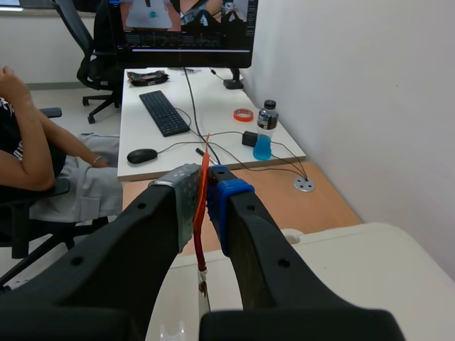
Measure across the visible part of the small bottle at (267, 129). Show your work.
Actual size ≈ 5.9 cm
Opposite edges: (257, 128), (274, 131)
Size in the image = √((274 - 257)² + (131 - 128)²) = 17 px
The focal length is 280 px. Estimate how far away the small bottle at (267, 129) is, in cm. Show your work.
Depth = focal length · actual size / size in the image = 280 · 5.9 / 17 = 97.2 cm
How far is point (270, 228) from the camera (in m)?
0.078
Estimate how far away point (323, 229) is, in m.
0.802
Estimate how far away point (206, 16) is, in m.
1.134
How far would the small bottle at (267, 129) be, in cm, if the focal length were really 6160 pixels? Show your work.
Depth = focal length · actual size / size in the image = 6160 · 5.9 / 17 = 2137.9 cm
